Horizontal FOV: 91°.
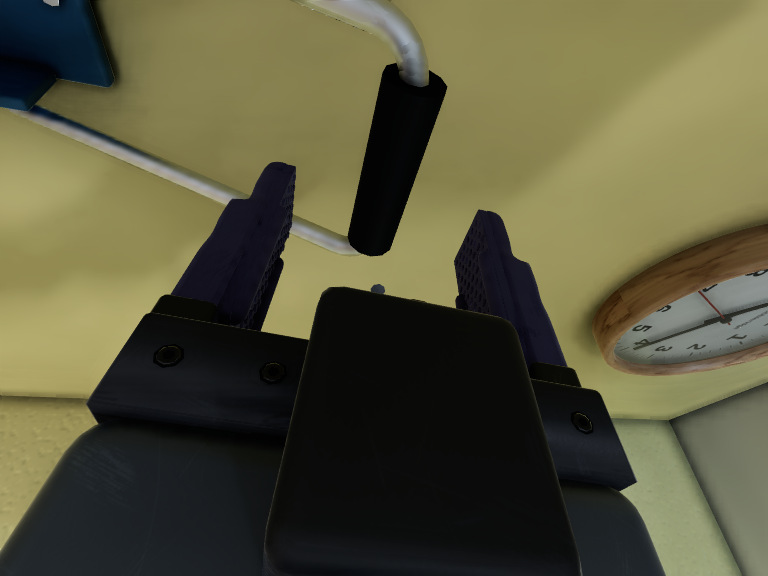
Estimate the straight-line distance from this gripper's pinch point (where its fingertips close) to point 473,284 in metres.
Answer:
0.046

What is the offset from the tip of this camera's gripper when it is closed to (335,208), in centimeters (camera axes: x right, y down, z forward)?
(-4.4, -4.5, 19.9)

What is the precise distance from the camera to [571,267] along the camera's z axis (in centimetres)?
44.1

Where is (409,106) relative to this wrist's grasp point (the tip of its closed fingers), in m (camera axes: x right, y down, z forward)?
(0.010, -0.039, -0.013)

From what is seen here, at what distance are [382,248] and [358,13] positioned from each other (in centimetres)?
10.5

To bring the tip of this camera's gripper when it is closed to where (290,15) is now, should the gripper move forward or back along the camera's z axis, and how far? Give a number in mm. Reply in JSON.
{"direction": "forward", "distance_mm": 74}

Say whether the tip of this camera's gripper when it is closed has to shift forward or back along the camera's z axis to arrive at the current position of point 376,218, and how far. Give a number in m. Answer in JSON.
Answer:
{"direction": "forward", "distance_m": 0.032}

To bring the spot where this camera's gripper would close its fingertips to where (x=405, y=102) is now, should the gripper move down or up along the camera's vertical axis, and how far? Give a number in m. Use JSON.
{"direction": "up", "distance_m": 0.040}

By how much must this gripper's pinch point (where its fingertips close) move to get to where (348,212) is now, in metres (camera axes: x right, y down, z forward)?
(-0.033, -0.042, 0.204)

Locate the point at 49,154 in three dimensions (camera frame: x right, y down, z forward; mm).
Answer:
(-262, -105, 299)

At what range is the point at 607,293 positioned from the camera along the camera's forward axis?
19.21 inches

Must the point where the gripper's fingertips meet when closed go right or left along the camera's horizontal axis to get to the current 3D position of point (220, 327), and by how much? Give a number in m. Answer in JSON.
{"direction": "left", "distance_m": 0.030}

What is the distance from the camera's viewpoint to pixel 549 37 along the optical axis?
245 mm

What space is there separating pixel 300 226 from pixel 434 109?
0.109 meters

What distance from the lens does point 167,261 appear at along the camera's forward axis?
40.5 centimetres

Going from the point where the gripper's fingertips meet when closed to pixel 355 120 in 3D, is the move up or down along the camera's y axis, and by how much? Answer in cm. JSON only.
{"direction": "up", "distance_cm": 9.7}

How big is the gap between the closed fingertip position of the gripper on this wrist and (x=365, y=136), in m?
0.167

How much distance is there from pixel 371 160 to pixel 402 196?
0.023m

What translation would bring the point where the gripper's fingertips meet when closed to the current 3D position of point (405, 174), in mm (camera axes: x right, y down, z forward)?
(10, -21, 12)

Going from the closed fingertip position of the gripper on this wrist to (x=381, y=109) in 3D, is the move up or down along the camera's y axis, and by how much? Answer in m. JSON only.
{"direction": "up", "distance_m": 0.041}
